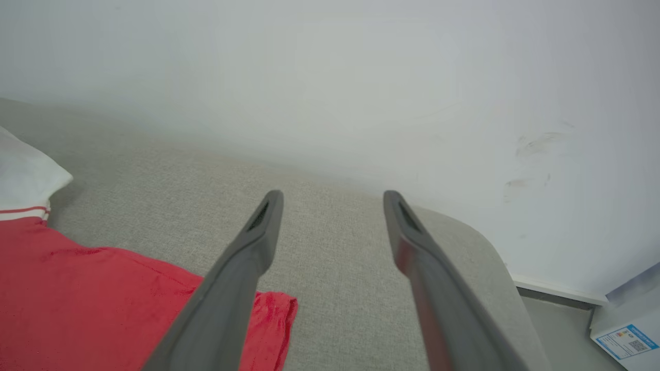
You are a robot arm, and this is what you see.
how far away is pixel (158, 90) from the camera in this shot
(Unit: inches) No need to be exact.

about 21 in

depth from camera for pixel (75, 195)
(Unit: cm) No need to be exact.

about 29 cm

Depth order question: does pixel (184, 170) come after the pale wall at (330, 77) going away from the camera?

no

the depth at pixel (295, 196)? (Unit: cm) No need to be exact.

about 38 cm

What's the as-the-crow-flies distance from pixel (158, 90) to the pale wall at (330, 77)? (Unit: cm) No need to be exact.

about 38 cm

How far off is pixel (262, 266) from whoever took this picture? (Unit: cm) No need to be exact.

about 8 cm

